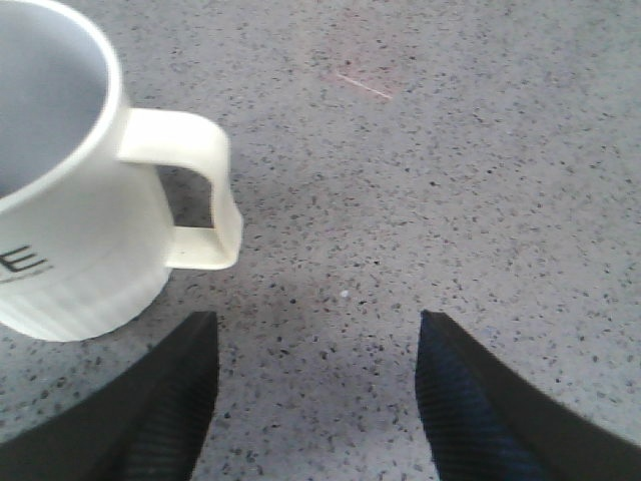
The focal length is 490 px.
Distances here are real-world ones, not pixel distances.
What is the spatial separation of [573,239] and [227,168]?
16.8cm

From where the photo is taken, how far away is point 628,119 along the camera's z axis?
0.883ft

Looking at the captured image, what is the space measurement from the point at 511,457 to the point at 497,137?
22.3cm

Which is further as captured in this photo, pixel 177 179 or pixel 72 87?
pixel 177 179

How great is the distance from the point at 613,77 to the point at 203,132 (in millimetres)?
254

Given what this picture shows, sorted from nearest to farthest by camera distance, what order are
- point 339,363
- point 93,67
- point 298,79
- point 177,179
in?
point 93,67, point 339,363, point 177,179, point 298,79

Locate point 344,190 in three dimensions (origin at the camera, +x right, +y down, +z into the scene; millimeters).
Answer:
(13, -18, 236)

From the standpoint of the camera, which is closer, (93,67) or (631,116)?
(93,67)

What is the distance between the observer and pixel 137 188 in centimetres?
15.2

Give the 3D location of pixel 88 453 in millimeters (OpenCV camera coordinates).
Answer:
(-30, 29, 65)

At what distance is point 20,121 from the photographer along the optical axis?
0.187 meters

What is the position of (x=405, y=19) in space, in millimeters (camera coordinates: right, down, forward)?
(53, -125, 298)

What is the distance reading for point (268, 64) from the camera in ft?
0.893

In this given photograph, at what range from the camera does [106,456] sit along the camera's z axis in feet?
0.210

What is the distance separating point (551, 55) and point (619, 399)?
0.634 feet

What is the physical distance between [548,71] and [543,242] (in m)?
0.114

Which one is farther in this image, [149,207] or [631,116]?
[631,116]

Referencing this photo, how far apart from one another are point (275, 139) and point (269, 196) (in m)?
0.034

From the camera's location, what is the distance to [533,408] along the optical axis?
0.069m

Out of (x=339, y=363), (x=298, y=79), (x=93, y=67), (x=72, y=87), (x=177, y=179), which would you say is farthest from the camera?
(x=298, y=79)

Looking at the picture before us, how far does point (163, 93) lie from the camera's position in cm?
25.8

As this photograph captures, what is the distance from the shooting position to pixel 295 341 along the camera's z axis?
199 millimetres

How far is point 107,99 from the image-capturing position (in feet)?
0.423
